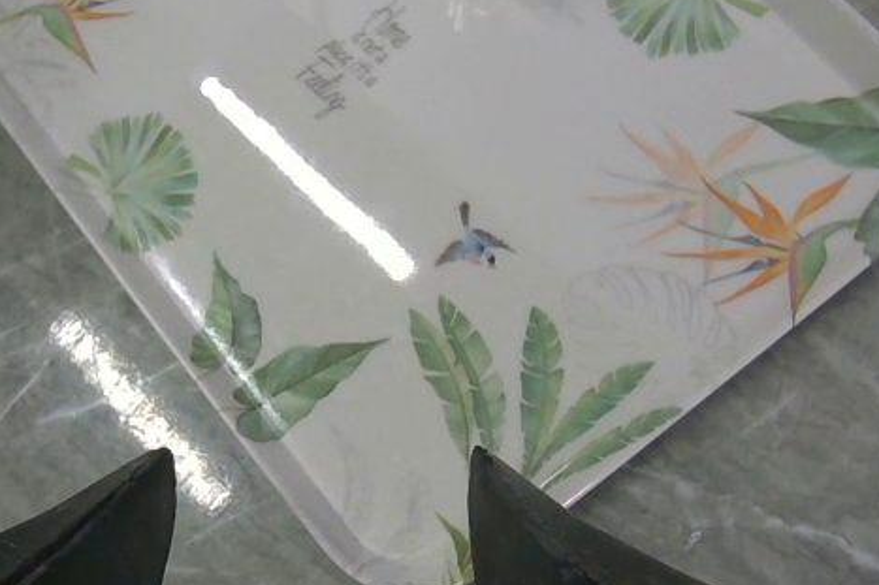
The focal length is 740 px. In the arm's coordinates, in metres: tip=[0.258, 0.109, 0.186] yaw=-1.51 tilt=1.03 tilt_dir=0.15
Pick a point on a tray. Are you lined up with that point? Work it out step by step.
Tray: at (439, 194)
Where the gripper would land if it went straight down: (399, 479)
Gap right in the image: about 0.020 m
Gap up in the image: about 0.124 m
Image right, in the arm's axes = (cos(yaw), sin(yaw)) = (cos(-1.51), sin(-1.51)) = (0.061, -0.998)
Image up, in the arm's axes = (-sin(yaw), cos(yaw)) = (0.998, 0.061)
Move = gap right * image right + gap up * image up = 0.020 * (0.061, -0.998) + 0.124 * (0.998, 0.061) = (0.125, -0.012) m
New position = tip + move = (0.258, 0.109) + (0.125, -0.012) = (0.383, 0.097) m
Length of the move = sqrt(0.125^2 + (-0.012)^2) = 0.126 m
Lined up (within 0.02 m)? 0.126 >= 0.02, so no
